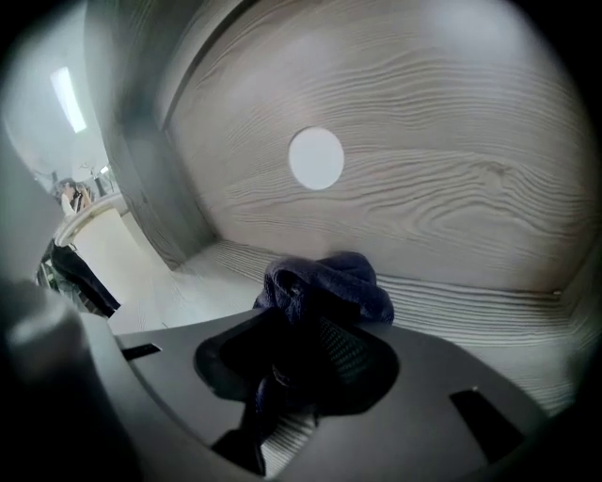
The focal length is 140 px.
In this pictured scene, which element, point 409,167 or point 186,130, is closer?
point 409,167

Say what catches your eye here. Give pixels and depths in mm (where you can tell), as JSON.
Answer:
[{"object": "cloth", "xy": [329, 281]}, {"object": "white round sticker", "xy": [315, 157], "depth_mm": 104}]

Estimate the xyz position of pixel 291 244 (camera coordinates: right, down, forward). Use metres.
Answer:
(-0.013, 0.007, 0.181)

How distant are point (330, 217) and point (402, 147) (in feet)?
0.26

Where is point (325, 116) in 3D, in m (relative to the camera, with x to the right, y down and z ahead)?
(0.017, -0.086, 0.081)

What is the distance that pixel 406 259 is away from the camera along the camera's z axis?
0.11m

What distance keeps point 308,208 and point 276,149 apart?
0.06 metres

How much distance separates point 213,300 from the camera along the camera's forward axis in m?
0.16

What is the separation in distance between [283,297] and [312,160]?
105mm

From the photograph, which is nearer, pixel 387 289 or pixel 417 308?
pixel 417 308

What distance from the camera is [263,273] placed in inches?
7.28

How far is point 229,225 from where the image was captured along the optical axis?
241mm

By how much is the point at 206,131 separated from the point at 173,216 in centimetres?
21.5

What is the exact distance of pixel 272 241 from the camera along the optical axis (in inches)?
7.82

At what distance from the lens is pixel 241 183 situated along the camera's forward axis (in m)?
0.16

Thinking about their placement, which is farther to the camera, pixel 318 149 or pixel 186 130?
pixel 186 130

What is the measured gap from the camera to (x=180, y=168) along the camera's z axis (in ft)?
0.73

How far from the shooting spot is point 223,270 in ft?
0.70
